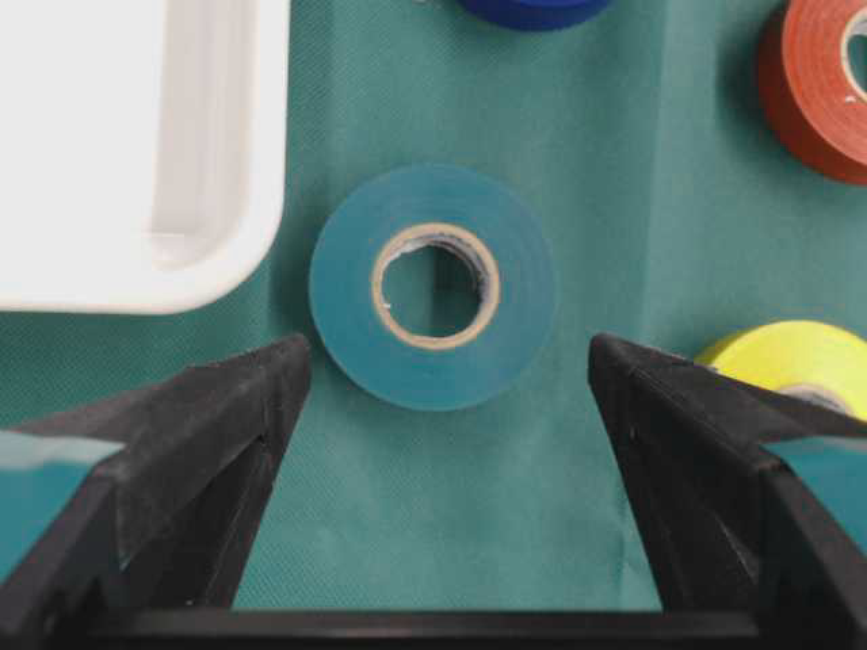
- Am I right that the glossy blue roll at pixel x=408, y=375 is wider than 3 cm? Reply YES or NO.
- YES
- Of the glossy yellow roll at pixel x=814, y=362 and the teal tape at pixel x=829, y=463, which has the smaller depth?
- the teal tape
